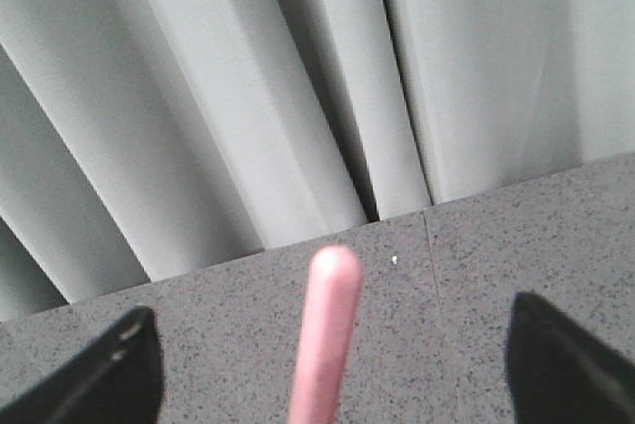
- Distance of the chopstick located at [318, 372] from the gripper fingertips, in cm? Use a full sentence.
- The straight-line distance between the gripper tips and the chopstick located at [318, 372] is 1.7 centimetres.
